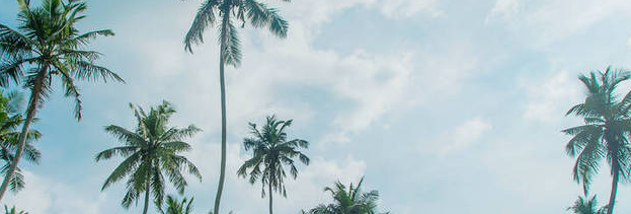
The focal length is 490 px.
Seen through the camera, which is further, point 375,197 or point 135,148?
point 375,197

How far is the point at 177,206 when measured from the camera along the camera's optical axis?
31549mm

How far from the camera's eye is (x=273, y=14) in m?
24.0

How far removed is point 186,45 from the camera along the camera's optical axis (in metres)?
23.2

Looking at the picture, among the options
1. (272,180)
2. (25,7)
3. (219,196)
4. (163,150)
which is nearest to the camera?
(25,7)

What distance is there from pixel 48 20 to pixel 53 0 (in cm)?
100

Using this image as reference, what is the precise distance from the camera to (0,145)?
23.6m

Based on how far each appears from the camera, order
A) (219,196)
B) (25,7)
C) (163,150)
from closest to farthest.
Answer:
1. (25,7)
2. (219,196)
3. (163,150)

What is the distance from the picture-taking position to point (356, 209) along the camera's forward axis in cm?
4029

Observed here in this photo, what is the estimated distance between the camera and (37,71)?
1749 centimetres

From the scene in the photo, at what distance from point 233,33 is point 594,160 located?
22.9 metres

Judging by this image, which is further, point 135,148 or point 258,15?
point 135,148

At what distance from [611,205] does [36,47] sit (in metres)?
31.6

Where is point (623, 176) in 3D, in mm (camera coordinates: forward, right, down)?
(30842, 18104, 4122)

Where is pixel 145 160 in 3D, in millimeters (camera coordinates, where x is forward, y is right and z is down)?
(27749, -9947, 3118)

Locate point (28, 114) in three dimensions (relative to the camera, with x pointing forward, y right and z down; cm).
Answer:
(1708, -1052, 26)

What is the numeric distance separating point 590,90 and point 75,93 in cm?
2963

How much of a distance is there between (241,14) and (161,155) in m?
9.67

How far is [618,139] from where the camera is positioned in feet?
100

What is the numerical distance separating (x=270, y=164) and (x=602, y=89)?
71.2 ft

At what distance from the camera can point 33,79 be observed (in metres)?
17.5

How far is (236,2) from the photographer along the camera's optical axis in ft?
78.7

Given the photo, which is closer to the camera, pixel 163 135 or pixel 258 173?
pixel 163 135
